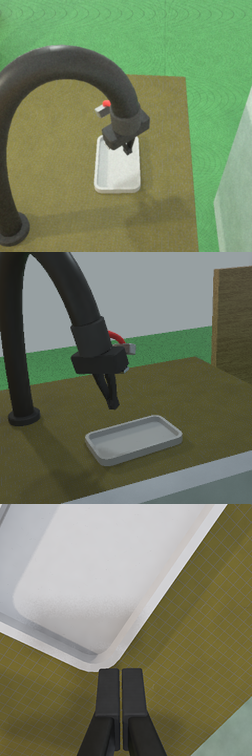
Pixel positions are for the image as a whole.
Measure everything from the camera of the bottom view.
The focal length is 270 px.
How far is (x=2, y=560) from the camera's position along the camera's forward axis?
19.8cm

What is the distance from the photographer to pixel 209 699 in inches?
11.22

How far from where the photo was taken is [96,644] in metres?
0.24

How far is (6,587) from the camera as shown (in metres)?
0.21

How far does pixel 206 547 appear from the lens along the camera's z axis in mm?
223

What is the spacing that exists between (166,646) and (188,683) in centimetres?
4.9

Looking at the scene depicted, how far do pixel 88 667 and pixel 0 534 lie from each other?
119 millimetres

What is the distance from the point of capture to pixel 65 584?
0.21 meters

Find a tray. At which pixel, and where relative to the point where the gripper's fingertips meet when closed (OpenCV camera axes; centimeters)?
[76, 572], offset (-3.6, -6.8, 9.3)

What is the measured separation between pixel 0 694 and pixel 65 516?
0.533ft

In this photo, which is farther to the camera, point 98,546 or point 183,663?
point 183,663

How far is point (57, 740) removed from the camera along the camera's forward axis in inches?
10.76

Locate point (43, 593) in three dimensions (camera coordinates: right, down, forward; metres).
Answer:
(-0.064, -0.028, 0.212)

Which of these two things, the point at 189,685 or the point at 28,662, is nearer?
the point at 28,662

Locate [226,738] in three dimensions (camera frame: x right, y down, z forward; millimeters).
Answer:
(225, 243, 620)

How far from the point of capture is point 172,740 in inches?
11.78

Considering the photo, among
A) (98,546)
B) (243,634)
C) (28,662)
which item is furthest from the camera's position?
(243,634)

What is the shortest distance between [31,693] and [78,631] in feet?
0.25
